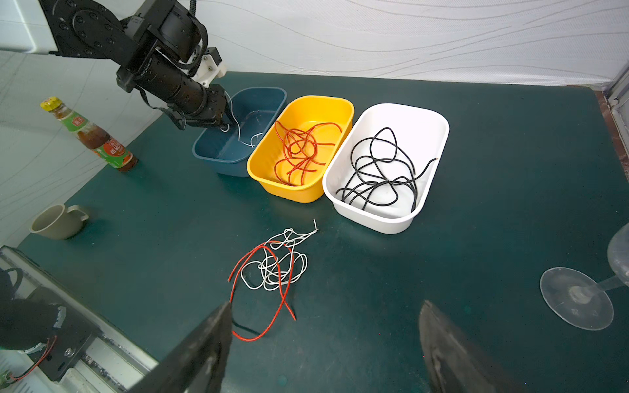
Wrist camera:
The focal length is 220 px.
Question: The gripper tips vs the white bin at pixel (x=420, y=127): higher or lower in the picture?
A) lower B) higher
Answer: A

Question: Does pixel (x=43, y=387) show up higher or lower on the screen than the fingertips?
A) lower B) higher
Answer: A

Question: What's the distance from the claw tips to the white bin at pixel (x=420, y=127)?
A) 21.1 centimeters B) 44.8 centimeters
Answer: B

